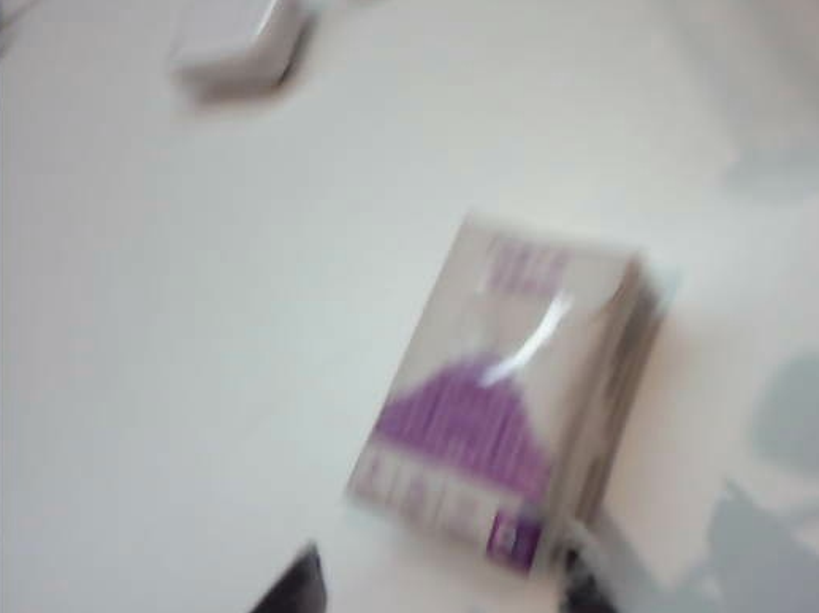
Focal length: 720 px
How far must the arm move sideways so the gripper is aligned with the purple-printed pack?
right: 0.4 centimeters
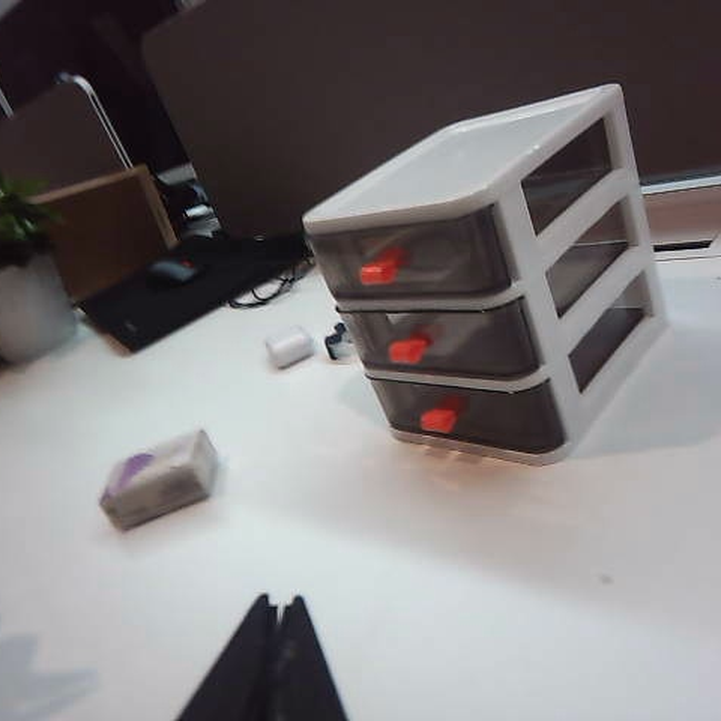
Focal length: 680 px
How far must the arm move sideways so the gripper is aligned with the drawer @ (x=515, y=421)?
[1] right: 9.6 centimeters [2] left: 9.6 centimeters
[1]
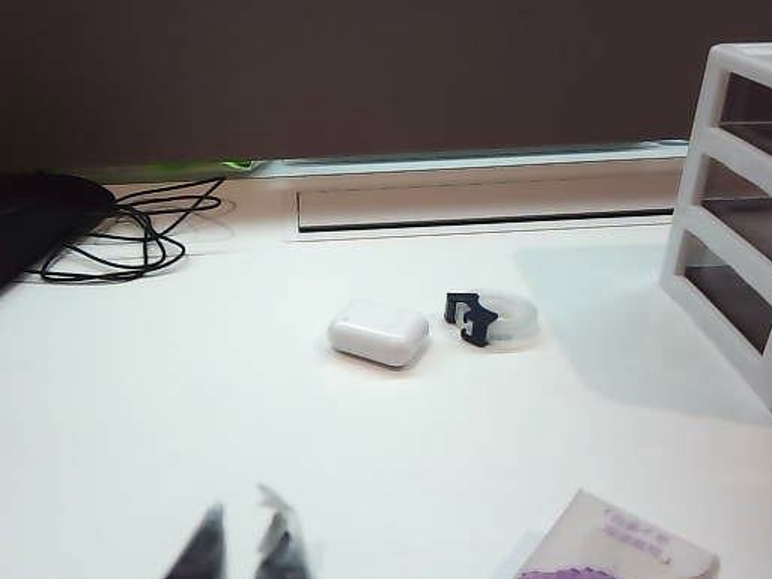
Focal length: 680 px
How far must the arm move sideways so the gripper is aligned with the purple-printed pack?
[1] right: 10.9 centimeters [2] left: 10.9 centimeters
[1]
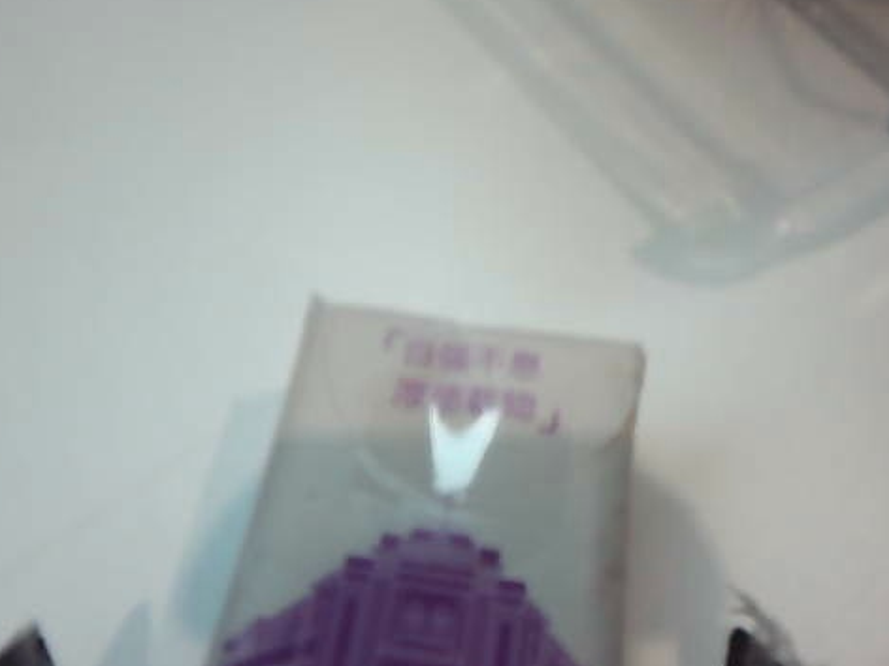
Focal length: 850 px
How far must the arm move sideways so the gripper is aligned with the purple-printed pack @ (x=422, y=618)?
right: 0.4 centimeters
